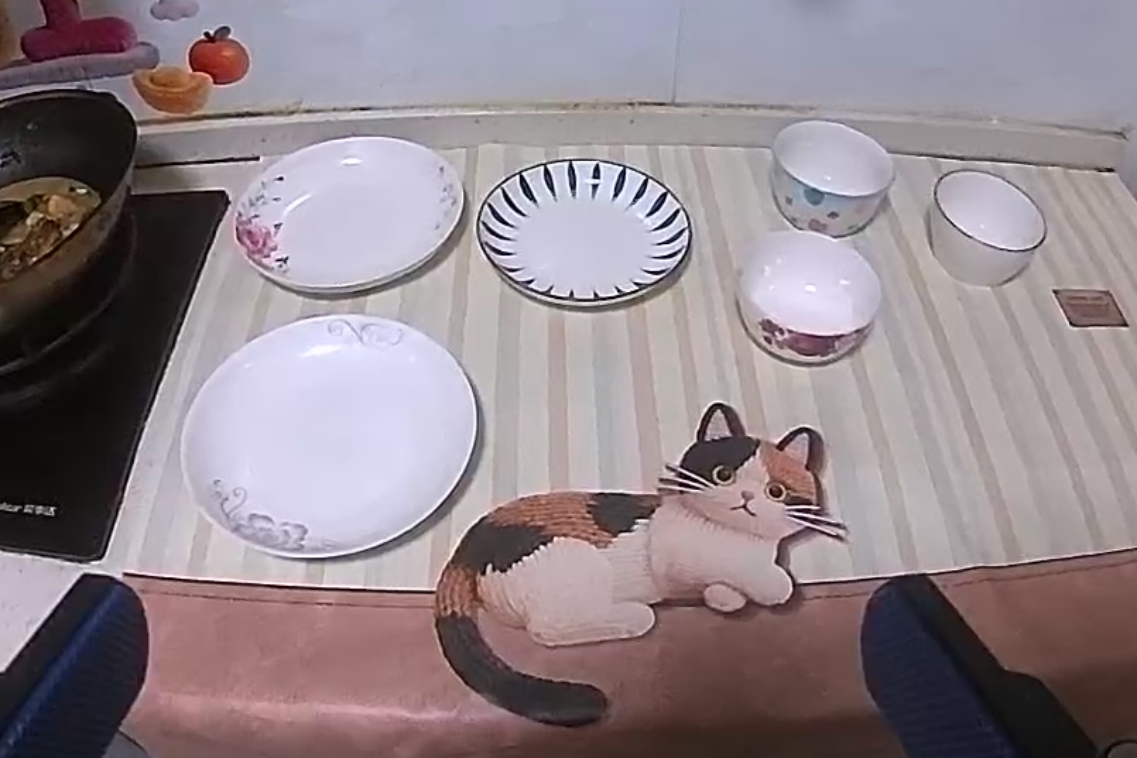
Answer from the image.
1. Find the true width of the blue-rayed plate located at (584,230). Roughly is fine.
19 cm
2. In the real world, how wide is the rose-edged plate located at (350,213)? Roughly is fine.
21 cm
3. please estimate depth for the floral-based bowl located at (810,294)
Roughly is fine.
69 cm
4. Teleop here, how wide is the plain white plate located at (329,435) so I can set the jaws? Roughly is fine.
21 cm
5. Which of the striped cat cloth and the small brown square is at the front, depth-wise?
The striped cat cloth
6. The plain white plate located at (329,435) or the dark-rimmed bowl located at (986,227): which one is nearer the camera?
The plain white plate
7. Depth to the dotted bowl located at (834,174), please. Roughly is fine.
75 cm
